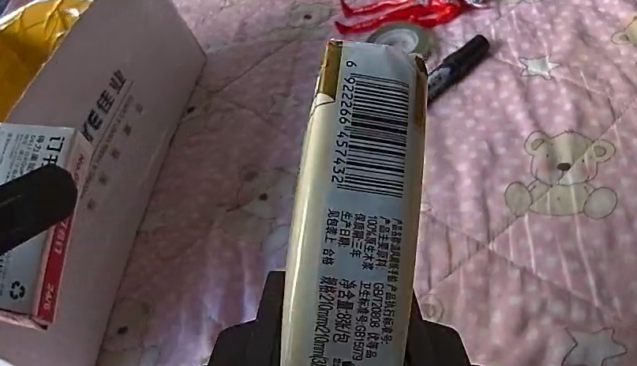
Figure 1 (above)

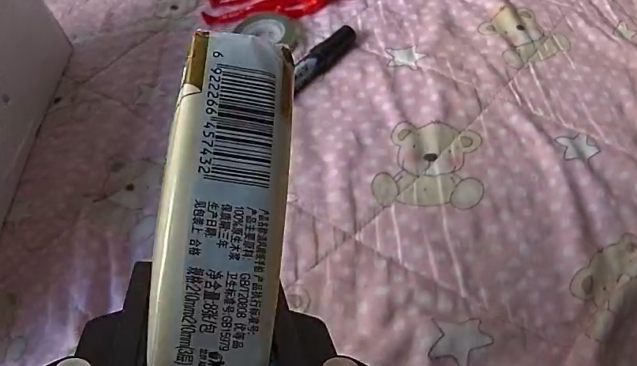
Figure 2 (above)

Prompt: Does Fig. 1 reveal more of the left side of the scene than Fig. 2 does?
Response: yes

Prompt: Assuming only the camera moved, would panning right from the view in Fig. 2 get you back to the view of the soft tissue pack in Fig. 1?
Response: no

